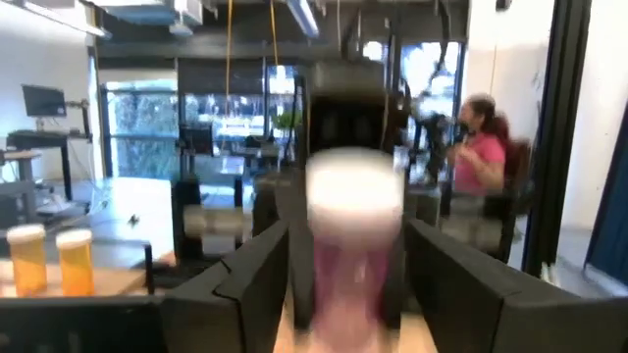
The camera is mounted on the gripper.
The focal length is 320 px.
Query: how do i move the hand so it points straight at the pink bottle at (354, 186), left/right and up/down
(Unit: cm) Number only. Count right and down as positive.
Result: 0.1, -2.2
